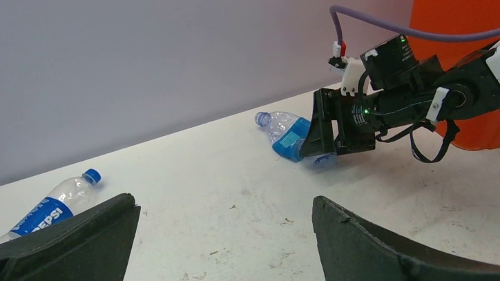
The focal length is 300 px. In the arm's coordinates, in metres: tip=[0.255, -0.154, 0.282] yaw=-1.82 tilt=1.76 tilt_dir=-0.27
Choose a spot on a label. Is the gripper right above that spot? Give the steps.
Label: pixel (50, 211)
Going straight down, the gripper lands: below the picture
Gap right in the picture ≈ -0.323 m
Gap up in the picture ≈ 0.219 m
Picture right, in the arm's axes = (cos(yaw), sin(yaw)) = (cos(-1.82), sin(-1.82)) = (-0.247, -0.969)
Picture up, in the arm's axes = (-sin(yaw), cos(yaw)) = (0.969, -0.247)
Move = gap right × picture right + gap up × picture up = -0.323 × (-0.247, -0.969) + 0.219 × (0.969, -0.247) = (0.292, 0.259) m
Goal = tip + move = (0.255, -0.154) + (0.292, 0.259) = (0.547, 0.105) m
Length of the move = √(0.292² + 0.259²) = 0.390 m
Lined up (within 0.02 m)? 0.390 ≥ 0.02, so no
